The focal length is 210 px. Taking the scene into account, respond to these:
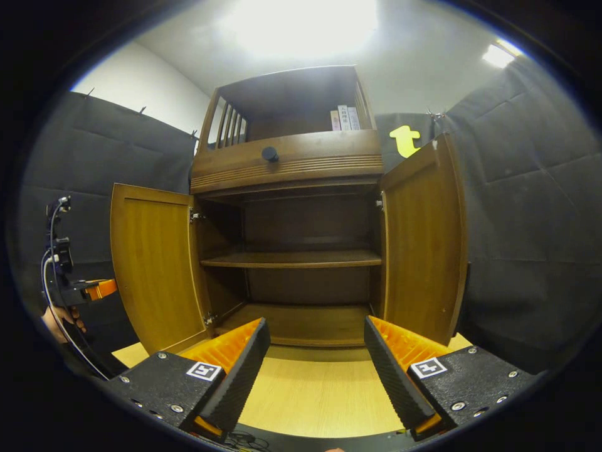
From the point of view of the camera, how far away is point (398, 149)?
1.100 meters

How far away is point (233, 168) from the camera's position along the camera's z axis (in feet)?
1.734

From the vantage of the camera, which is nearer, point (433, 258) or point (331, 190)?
point (433, 258)

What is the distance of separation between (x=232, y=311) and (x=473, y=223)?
1.144m

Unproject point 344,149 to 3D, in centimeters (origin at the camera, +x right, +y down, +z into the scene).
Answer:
(11.0, -22.7, 48.2)

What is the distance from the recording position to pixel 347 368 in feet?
1.479

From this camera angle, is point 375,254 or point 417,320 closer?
point 417,320

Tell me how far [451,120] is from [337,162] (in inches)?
39.61

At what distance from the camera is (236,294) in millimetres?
771

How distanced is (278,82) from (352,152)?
21.10 inches

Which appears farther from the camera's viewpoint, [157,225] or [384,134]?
[384,134]

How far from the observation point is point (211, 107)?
600mm

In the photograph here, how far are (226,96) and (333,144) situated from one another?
2.077 feet

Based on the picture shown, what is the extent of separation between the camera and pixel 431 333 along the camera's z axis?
0.214 metres

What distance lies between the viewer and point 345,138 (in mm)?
485

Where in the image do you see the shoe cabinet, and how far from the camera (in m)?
(289, 163), 0.502 m

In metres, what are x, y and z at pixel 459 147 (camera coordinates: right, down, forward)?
(0.843, -0.497, 0.765)

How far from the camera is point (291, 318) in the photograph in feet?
2.273
